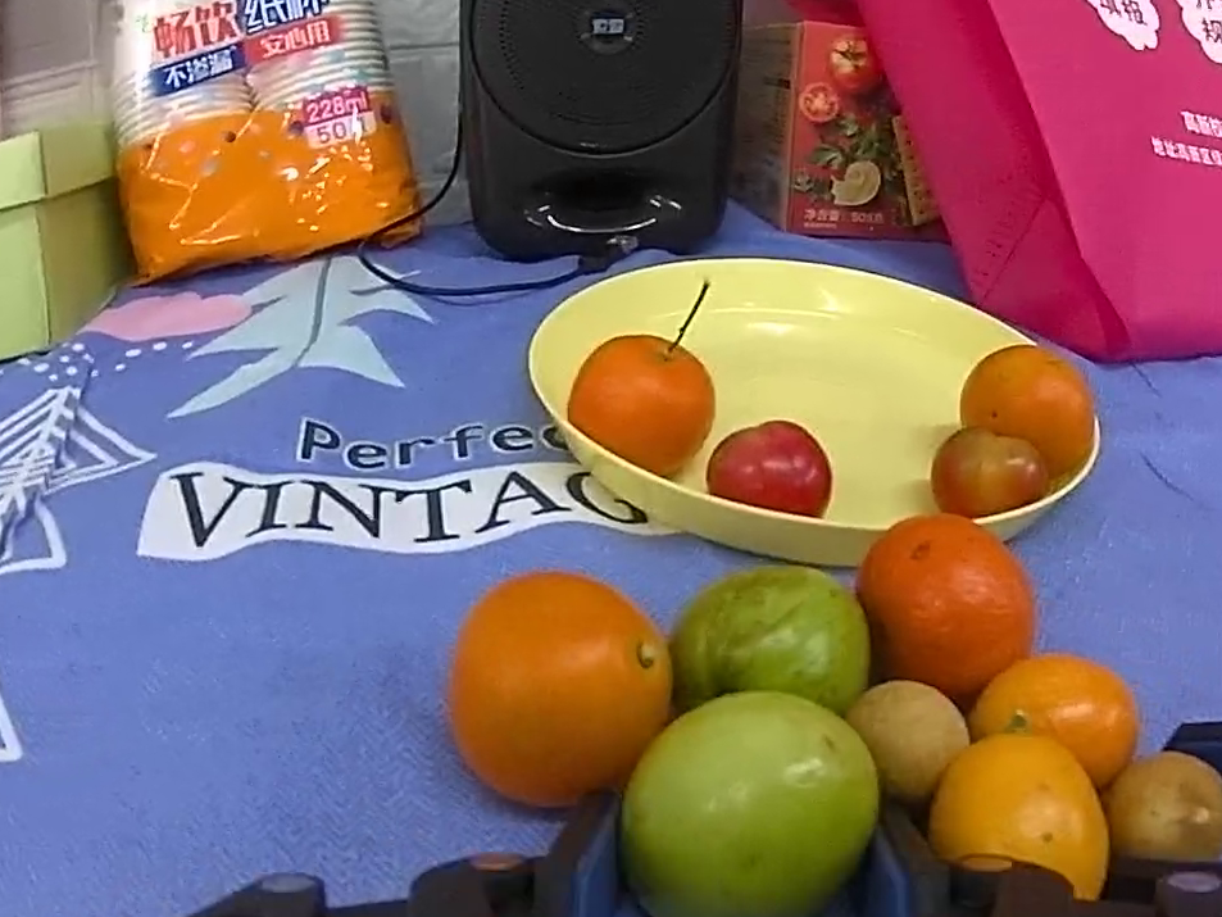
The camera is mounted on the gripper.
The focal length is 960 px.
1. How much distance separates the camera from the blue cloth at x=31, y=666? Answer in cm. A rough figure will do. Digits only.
18
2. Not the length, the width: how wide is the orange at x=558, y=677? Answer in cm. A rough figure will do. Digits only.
4
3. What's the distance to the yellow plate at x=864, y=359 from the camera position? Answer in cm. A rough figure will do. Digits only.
35
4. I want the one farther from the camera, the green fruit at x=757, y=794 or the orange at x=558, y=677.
orange
